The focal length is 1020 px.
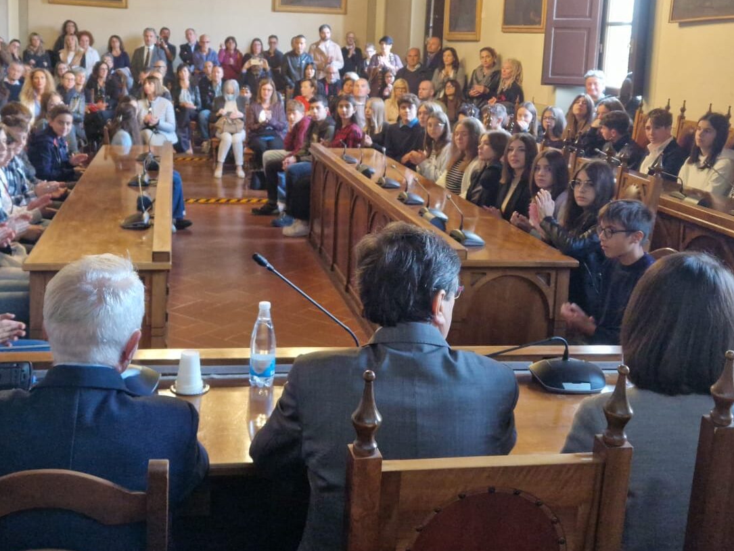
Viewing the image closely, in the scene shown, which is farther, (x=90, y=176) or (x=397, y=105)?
(x=397, y=105)

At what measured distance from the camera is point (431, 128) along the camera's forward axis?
728 cm

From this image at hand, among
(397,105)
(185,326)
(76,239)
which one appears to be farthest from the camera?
(397,105)

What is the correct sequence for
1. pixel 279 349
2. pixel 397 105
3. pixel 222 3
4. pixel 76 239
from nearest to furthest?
1. pixel 279 349
2. pixel 76 239
3. pixel 397 105
4. pixel 222 3

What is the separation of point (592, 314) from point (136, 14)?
12644mm

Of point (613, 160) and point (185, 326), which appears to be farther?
point (613, 160)

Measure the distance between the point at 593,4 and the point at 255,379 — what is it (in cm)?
919

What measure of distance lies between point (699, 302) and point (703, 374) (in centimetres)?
13

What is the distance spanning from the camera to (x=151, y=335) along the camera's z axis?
377 cm

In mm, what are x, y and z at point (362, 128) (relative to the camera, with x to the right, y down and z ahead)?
(-44, -1479, 10242)

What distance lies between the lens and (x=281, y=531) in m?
2.37

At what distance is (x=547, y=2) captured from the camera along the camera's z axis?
439 inches

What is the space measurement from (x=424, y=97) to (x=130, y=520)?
11.5 meters

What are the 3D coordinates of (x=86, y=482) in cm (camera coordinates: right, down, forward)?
(-40, 30, 144)

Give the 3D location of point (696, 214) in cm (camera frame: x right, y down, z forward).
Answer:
(163, -30, 512)

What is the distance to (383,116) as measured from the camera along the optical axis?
11566 mm

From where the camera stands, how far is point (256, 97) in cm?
1391

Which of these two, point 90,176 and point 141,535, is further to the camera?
point 90,176

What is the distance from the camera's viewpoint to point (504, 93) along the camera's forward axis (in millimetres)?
11872

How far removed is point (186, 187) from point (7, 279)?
6085 millimetres

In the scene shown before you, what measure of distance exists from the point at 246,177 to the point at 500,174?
235 inches

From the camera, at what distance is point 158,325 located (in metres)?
3.78

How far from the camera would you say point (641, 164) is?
7338 mm
